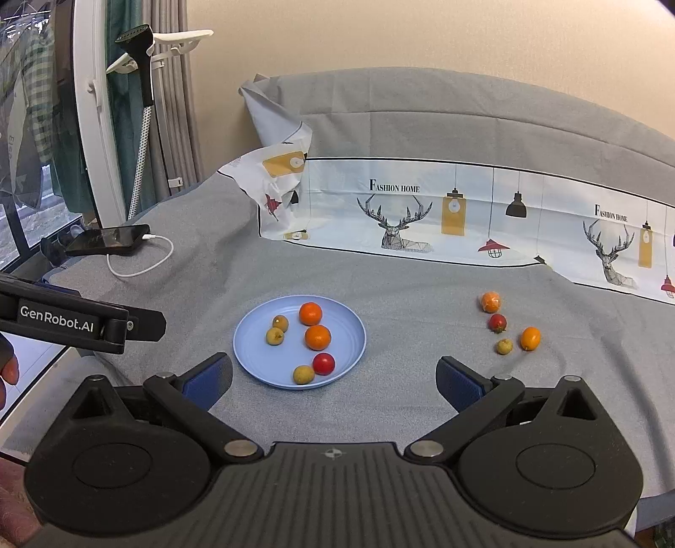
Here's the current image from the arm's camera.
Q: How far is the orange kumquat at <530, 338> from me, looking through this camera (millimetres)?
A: 435 mm
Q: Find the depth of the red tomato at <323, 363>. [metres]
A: 0.415 m
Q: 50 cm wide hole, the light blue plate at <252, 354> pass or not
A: Yes
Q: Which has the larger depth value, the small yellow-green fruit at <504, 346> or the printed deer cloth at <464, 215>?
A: The printed deer cloth
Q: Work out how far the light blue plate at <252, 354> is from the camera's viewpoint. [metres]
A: 0.452 m
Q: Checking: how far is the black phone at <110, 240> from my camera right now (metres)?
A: 0.413 m
